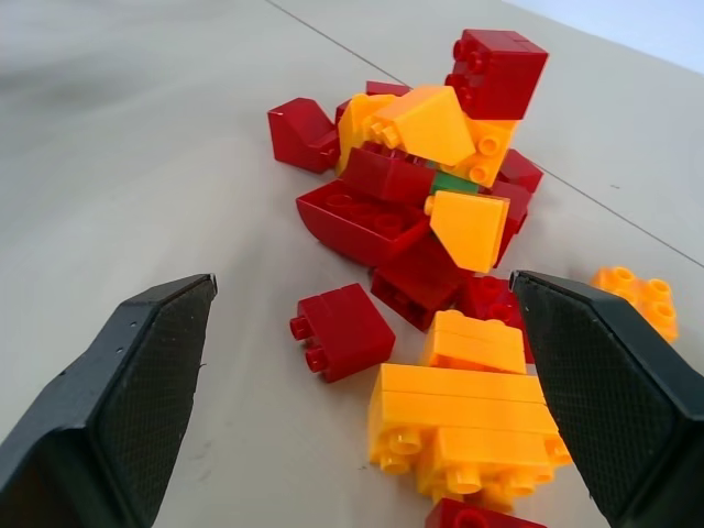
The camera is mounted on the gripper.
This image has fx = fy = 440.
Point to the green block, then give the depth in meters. (454,182), 0.181 meters
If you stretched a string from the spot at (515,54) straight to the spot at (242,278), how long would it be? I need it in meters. roughly 0.143 meters
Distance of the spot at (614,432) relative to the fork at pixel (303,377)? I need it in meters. fork not found
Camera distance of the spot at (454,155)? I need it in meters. roughly 0.171 meters
